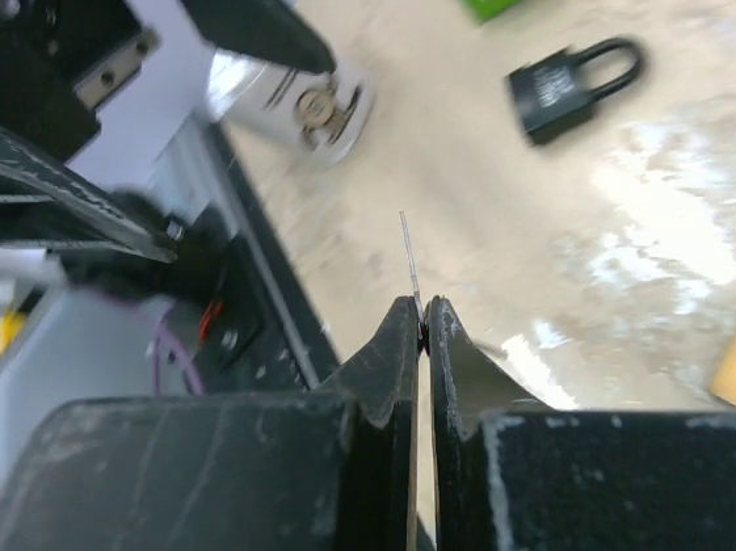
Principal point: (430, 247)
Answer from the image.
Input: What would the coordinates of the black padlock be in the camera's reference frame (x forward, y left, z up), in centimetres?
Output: 33.6, -8.2, 9.5
